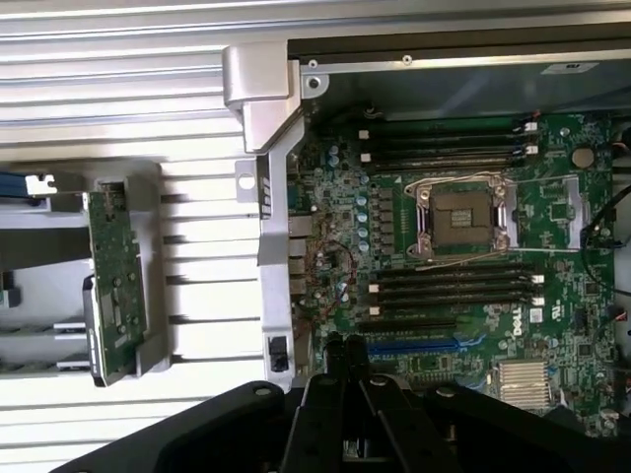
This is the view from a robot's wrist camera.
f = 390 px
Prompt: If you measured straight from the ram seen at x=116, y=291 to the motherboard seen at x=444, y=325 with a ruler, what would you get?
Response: 28.7 cm

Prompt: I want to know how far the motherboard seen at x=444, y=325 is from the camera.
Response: 35.5 cm

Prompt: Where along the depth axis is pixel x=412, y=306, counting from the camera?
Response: 35.7 cm

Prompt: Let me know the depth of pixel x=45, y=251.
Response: 29.8 cm

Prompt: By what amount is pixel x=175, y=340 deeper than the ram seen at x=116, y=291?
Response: 6.1 cm

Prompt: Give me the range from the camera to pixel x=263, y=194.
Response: 22.4 cm

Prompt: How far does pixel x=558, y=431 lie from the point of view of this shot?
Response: 8.4 cm

